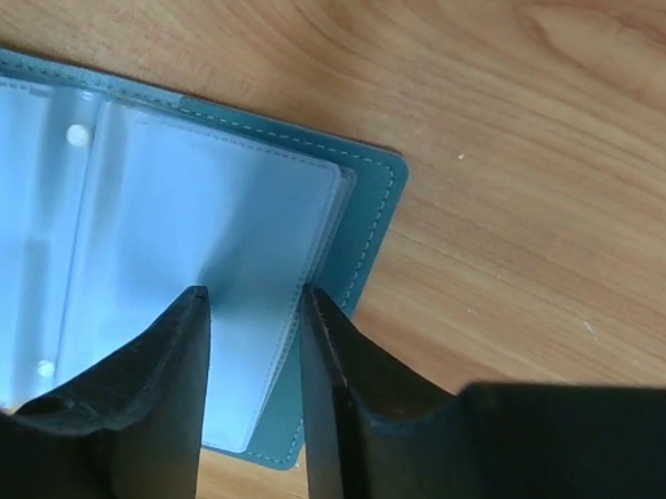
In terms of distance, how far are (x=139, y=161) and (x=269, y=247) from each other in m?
0.039

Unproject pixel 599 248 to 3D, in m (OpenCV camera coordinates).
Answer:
(0.069, 0.000, 0.157)

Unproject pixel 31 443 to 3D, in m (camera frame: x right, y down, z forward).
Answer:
(-0.023, 0.015, 0.039)

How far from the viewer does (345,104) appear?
135 millimetres

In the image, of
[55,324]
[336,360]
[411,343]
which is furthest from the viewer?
[411,343]

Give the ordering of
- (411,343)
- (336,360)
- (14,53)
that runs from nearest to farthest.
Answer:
(336,360), (14,53), (411,343)

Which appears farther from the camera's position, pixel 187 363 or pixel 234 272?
pixel 234 272

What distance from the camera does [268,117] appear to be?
134 mm

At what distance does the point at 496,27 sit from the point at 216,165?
0.071m

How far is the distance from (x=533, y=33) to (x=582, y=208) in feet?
0.153

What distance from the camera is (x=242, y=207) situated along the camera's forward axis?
0.137 m

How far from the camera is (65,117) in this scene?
122 millimetres

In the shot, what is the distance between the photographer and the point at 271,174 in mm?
134

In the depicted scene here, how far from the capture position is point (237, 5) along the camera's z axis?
0.404ft

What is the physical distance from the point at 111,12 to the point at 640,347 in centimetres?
16.8

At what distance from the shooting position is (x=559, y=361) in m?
0.172

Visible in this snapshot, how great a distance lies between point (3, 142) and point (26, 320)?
5.0 cm

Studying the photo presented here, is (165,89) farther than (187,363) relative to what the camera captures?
Yes

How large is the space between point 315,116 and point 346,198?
2.2cm

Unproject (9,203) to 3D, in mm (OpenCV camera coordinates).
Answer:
(-78, -11, 125)

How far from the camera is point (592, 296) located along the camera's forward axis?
16.4 centimetres

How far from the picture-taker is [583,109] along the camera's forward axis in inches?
5.55

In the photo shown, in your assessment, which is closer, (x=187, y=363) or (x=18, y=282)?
(x=187, y=363)
